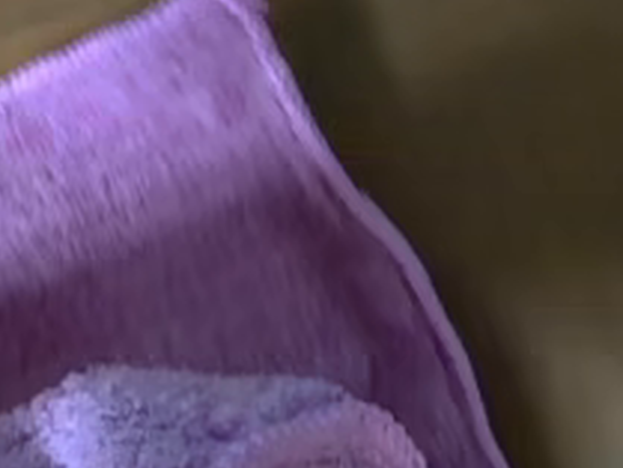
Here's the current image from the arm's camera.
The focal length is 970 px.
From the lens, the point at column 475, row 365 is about 0.170 metres away.
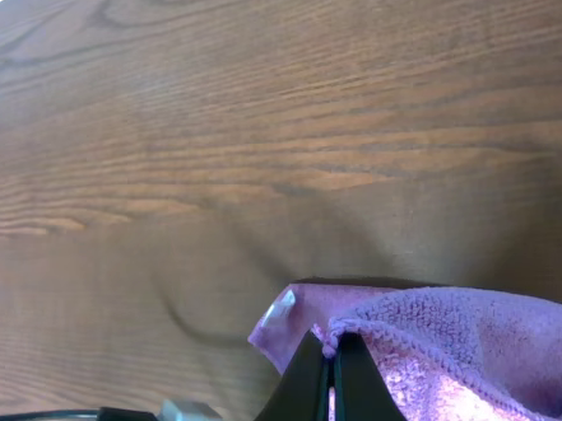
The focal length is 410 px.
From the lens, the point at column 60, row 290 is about 0.475 metres away.
